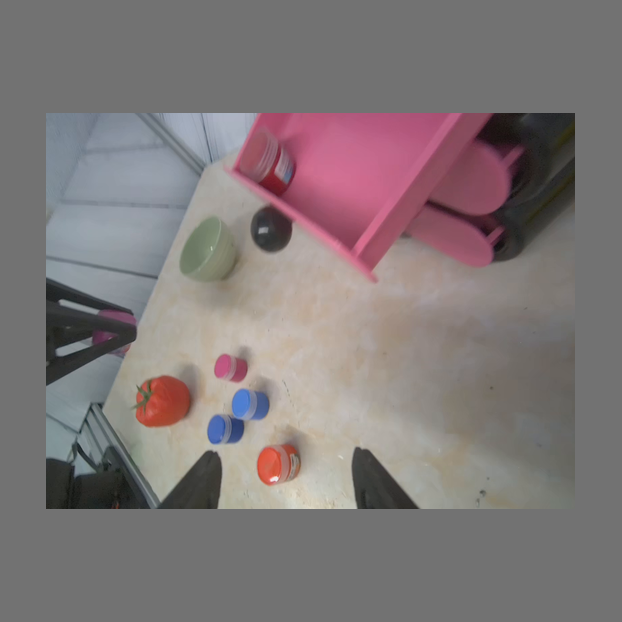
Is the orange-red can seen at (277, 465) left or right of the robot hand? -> left
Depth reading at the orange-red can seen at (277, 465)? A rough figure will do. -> 211 mm
